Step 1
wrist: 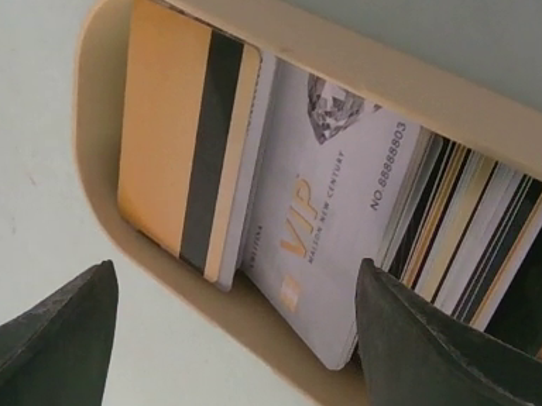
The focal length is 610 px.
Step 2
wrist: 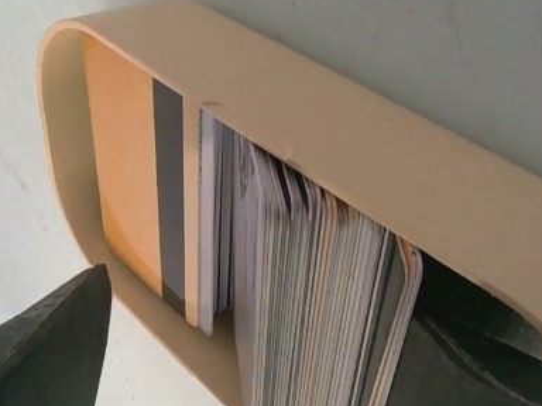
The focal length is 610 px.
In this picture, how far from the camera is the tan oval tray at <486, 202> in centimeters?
I'd say 11.9cm.

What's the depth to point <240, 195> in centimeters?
That's 16.1cm.

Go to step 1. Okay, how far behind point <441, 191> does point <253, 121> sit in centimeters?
Estimated 2.5cm.

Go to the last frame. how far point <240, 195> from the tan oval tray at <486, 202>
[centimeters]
That's roughly 6.5cm.

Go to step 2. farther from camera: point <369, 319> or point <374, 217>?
Point <369, 319> lies farther out.

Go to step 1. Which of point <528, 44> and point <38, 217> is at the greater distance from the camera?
Point <38, 217> sits farther back.

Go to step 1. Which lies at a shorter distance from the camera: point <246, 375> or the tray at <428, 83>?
That's the tray at <428, 83>.

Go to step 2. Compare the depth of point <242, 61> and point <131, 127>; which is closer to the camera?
Point <242, 61>, it seems.

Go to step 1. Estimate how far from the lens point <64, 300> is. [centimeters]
Point <64, 300> sits about 11.3cm away.

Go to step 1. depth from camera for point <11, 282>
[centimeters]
Approximately 40.3cm.

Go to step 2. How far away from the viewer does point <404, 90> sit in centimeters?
Close to 14.9cm.

